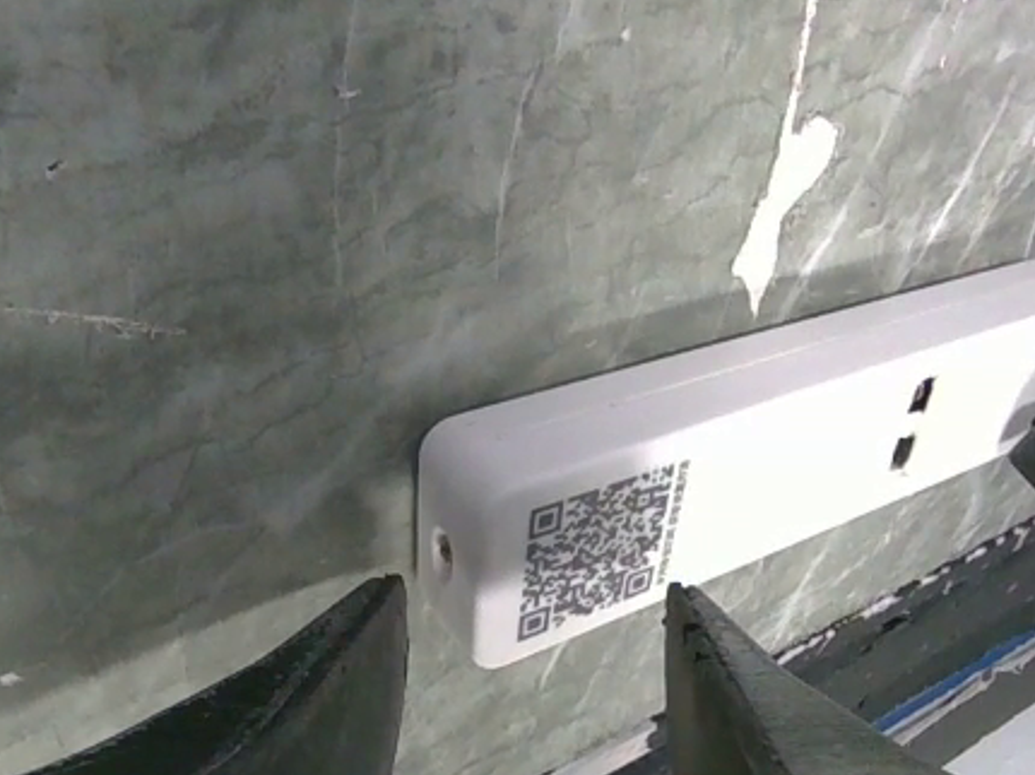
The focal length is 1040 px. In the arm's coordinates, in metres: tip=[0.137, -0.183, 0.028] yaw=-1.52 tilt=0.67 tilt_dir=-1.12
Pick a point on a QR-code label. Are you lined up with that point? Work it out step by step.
QR-code label: pixel (602, 535)
Where the gripper would land if lowered straight down: (525, 595)
Offset right in the image ≈ 0.013 m
Offset up in the image ≈ 0.005 m
Image right, in the arm's axes = (cos(yaw), sin(yaw)) = (cos(-1.52), sin(-1.52)) = (0.051, -0.999)
Image up, in the arm's axes = (-sin(yaw), cos(yaw)) = (0.999, 0.051)
Move = offset right * image right + offset up * image up = 0.013 * (0.051, -0.999) + 0.005 * (0.999, 0.051) = (0.006, -0.013) m
Target = tip + move = (0.137, -0.183) + (0.006, -0.013) = (0.143, -0.196) m
Distance to move = sqrt(0.006^2 + (-0.013)^2) = 0.014 m
Lined up (within 0.02 m)? 0.014 < 0.02, so yes
